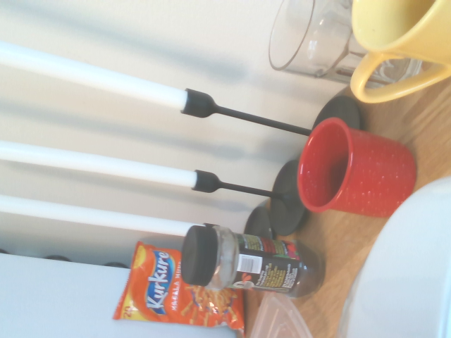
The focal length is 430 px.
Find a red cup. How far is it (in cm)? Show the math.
Position in the image: (356, 172)
Endpoints: (342, 210), (372, 134)
Apparent span = √((372 - 342)² + (210 - 134)²) = 82 px
True span ≈ 7.0 cm
Depth = focal length · true span / apparent span = 430 · 7.0 / 82 = 36.7 cm
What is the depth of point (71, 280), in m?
0.683
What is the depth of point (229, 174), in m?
0.619
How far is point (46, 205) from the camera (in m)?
0.604
